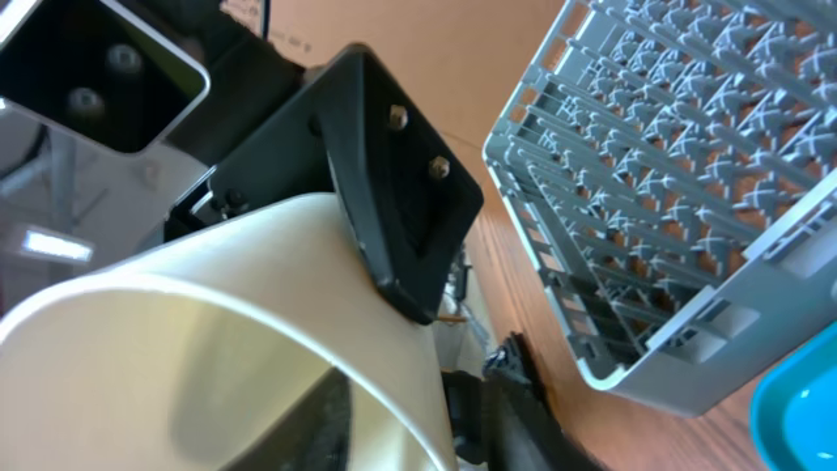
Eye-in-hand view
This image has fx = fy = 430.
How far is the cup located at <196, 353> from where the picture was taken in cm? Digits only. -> 11.2
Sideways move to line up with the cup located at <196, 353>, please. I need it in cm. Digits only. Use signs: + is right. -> -5.8
